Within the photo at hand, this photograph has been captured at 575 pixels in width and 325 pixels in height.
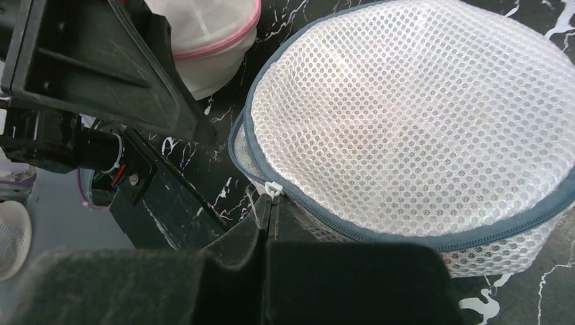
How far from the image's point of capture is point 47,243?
561mm

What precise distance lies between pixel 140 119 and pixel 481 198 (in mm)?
170

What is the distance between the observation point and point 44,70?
140 mm

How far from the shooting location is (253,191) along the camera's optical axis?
32.8 centimetres

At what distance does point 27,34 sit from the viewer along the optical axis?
13.2 cm

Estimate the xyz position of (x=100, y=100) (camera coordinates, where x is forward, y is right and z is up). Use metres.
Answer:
(0.153, -0.098, 0.034)

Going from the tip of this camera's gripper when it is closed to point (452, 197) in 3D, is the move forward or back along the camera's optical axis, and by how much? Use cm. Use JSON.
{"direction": "back", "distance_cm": 1.9}

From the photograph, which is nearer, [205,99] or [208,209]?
[208,209]

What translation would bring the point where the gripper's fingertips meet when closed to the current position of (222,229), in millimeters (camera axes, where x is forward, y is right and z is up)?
(192, -68, -56)

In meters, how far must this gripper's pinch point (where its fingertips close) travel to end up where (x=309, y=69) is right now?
0.081

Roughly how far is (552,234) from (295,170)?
18.4cm

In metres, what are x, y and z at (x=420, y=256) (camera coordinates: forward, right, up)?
(0.033, 0.015, -0.010)

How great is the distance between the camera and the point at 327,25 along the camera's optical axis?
17.7 cm

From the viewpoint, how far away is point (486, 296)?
20.6 centimetres

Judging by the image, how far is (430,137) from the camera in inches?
5.51

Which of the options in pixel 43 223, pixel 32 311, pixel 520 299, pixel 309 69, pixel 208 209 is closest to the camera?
pixel 32 311

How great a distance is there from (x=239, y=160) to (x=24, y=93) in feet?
0.337

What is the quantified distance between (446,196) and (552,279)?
0.435ft

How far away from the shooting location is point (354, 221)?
0.138 meters

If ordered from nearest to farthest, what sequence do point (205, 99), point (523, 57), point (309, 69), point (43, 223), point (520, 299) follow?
1. point (523, 57)
2. point (309, 69)
3. point (520, 299)
4. point (205, 99)
5. point (43, 223)

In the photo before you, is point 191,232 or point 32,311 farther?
point 191,232

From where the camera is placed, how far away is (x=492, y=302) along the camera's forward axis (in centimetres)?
20.3

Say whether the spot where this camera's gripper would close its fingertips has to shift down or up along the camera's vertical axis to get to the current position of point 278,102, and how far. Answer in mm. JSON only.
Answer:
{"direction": "up", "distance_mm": 54}

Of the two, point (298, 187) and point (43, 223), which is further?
point (43, 223)

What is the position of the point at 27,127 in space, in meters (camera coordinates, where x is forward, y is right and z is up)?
(0.349, -0.313, 0.046)

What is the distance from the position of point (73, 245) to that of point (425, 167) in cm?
59.2

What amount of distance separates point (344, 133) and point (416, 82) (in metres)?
0.046
